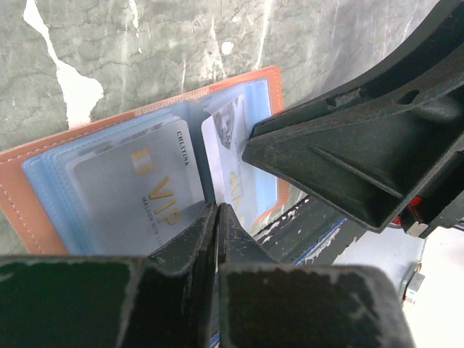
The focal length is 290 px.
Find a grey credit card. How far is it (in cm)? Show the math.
Position in the image: (139, 188)
Edge pixels: (90, 217), (197, 172)
Apparent size = √((197 − 90)² + (217 − 172)²) = 116 px
Physical size ≈ 5.3 cm
Depth = focal length × physical size ÷ apparent size = 290 × 5.3 ÷ 116 = 13.2 cm
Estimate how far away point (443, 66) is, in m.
0.110
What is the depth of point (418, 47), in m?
0.134
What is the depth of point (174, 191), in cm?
14.1
